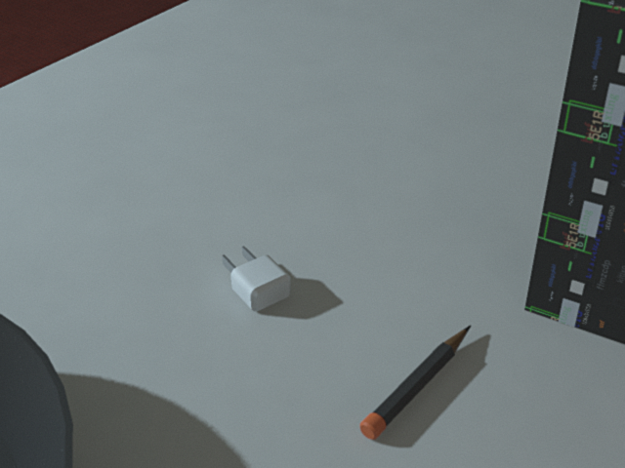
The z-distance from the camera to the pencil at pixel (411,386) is 41.3 centimetres.
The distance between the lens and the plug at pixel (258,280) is 46.2 centimetres.
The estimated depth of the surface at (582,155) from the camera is 39.7 centimetres.
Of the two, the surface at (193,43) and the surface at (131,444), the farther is the surface at (193,43).
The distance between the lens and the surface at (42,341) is 45.3 centimetres.
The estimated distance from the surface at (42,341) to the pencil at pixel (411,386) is 18.7 centimetres.
